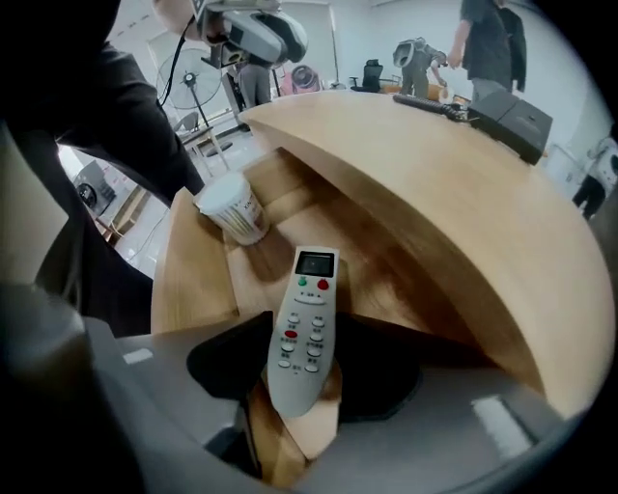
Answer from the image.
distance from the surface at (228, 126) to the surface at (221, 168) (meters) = 1.635
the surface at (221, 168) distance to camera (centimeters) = 139.8
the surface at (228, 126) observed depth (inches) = 83.9
